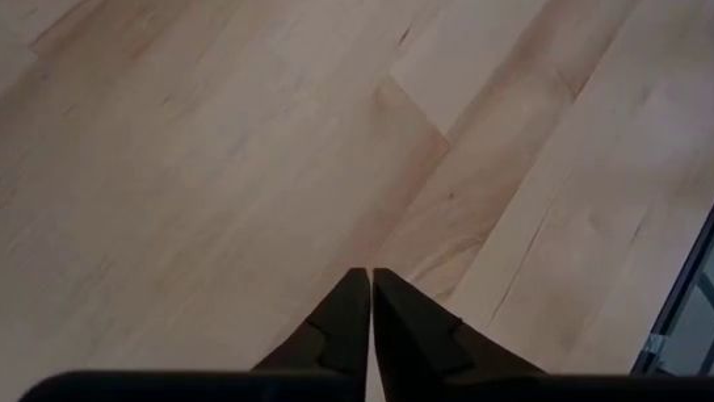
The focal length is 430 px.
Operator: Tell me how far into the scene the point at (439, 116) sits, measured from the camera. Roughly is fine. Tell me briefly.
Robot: It's about 0.20 m away.
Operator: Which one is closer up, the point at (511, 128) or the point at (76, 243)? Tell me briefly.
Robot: The point at (76, 243), it seems.
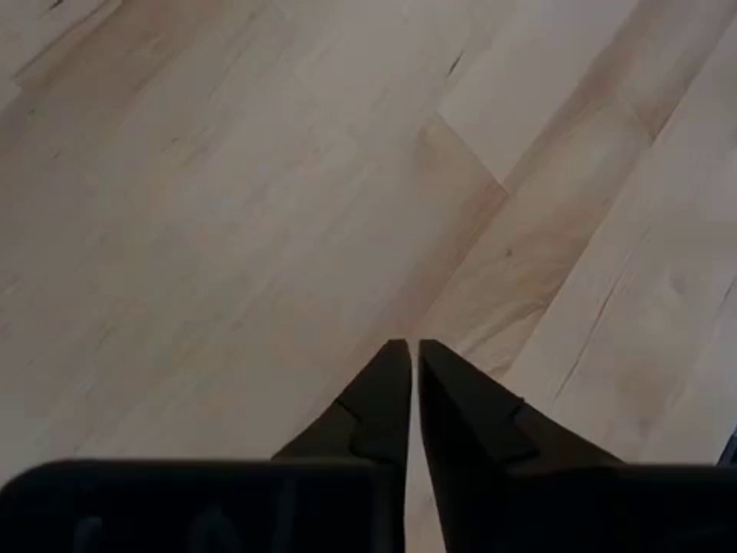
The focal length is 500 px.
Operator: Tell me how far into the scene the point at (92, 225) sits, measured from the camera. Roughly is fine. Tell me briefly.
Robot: It's about 0.14 m away.
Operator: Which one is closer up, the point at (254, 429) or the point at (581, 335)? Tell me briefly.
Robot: The point at (254, 429), it seems.
